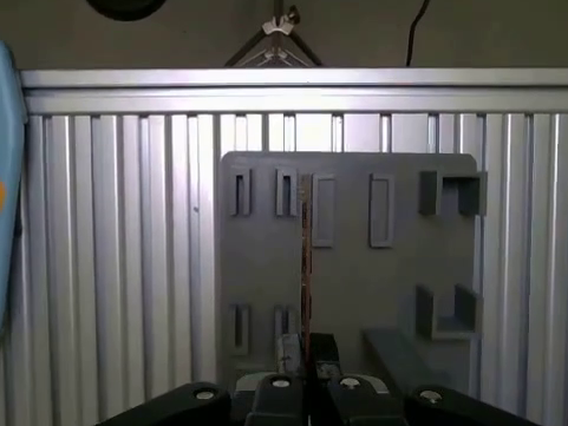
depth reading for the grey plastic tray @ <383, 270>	38.3 cm
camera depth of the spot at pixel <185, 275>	38.4 cm
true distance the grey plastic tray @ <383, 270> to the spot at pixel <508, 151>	14.3 cm
